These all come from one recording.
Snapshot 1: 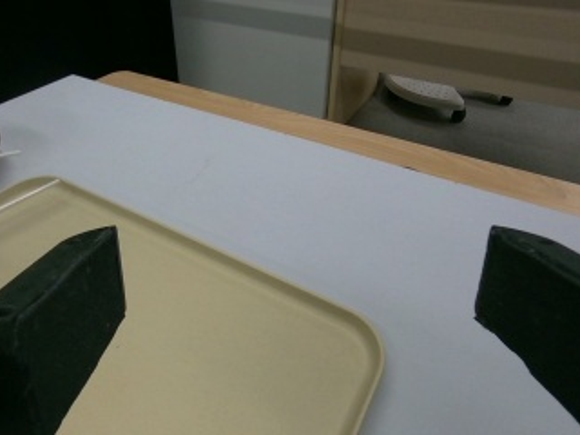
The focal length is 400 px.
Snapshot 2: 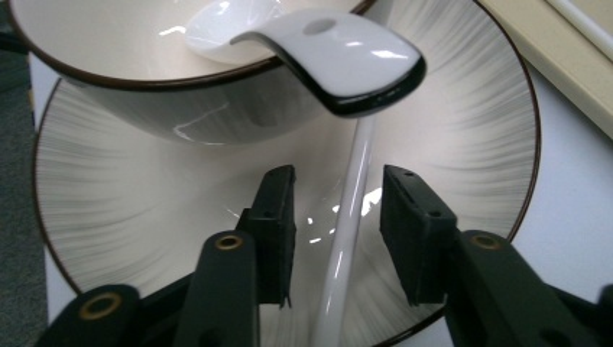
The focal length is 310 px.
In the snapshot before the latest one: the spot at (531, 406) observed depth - 0.236 m.
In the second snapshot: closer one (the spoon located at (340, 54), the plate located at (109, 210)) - The spoon.
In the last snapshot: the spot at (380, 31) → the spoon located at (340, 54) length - 0.008 m.
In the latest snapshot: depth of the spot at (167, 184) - 0.132 m.
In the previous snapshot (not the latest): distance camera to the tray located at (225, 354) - 0.251 m.
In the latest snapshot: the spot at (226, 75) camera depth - 0.066 m.
